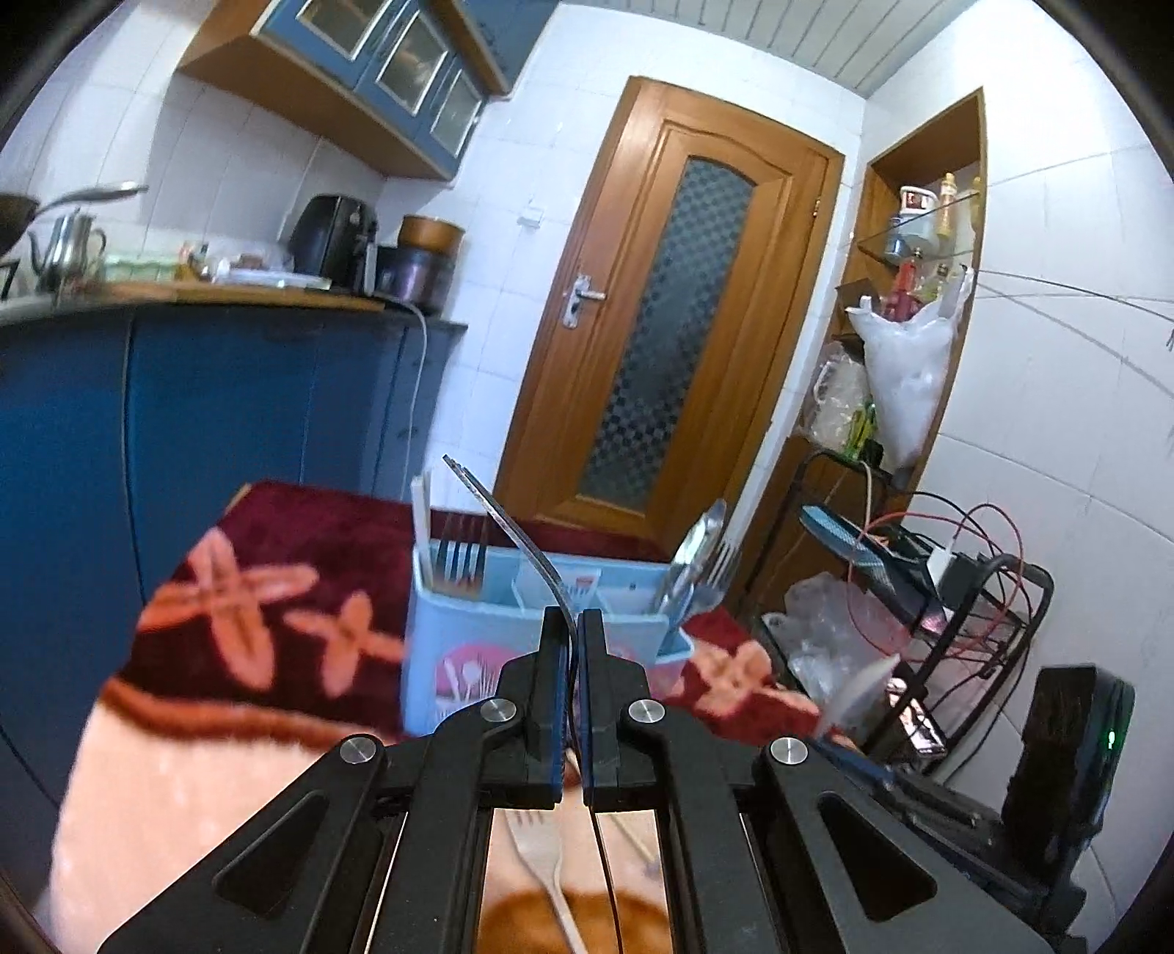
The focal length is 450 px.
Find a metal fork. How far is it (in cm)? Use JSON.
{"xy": [711, 588], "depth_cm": 32.0}
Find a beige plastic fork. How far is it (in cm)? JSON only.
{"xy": [536, 829], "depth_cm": 19.6}
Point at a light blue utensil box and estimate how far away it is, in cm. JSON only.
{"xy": [458, 641], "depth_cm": 22.0}
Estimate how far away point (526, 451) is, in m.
1.532
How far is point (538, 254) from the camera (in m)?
1.397
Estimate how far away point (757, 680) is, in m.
0.410
